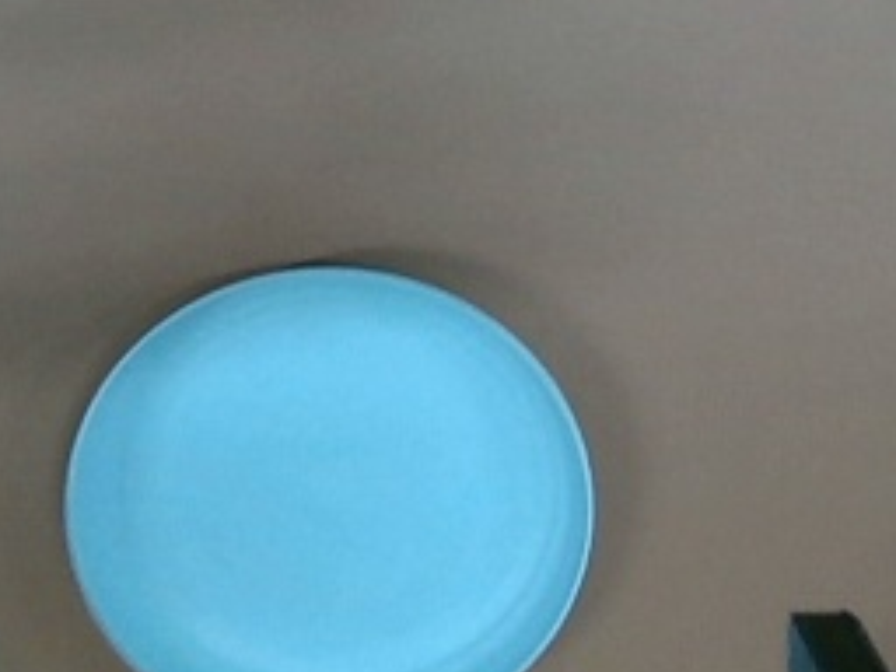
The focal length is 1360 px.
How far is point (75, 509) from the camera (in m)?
0.514
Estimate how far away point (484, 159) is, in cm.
50.6
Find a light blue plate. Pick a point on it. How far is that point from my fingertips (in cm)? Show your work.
Where the fingertips would meet: pixel (395, 635), depth ~ 16.4 cm
Light blue plate: pixel (330, 477), depth ~ 53.0 cm
Forward = object depth - fingertip depth = 53.0 - 16.4 = 36.6 cm
Right of the fingertips ~ -4.9 cm
Down from the fingertips ~ 7.2 cm
Total distance = sqrt(forward**2 + right**2 + down**2) = sqrt(36.6**2 + (-4.9)**2 + 7.2**2) = 37.6 cm
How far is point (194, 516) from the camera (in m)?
0.530
